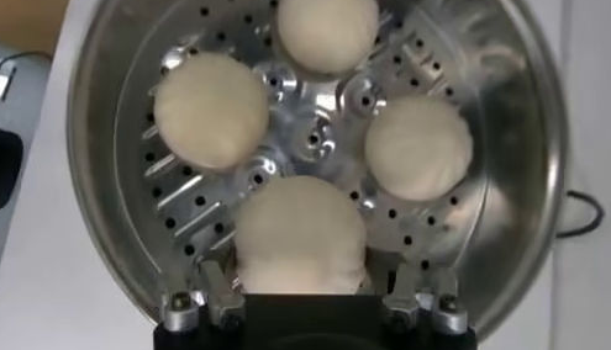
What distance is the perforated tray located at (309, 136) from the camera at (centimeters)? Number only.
29.7
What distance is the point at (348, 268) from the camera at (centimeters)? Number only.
22.5
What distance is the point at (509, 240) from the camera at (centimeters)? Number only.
26.0
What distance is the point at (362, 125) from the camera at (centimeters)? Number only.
30.4
